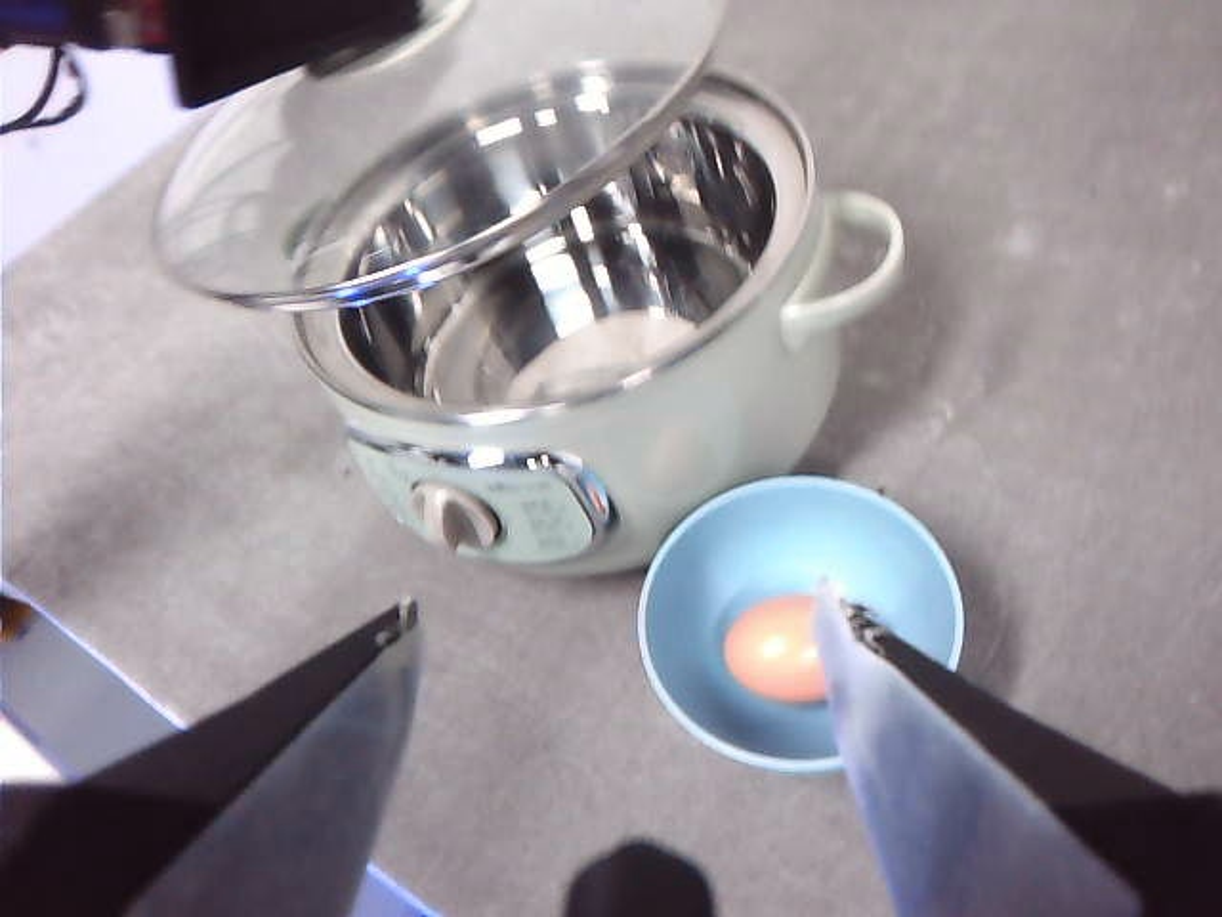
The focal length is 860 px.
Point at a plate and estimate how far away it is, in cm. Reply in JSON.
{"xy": [860, 554], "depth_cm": 36.2}
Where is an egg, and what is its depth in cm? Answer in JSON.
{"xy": [778, 648], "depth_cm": 33.7}
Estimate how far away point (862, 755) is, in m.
0.115
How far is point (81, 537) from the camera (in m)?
0.516
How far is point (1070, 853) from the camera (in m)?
0.074
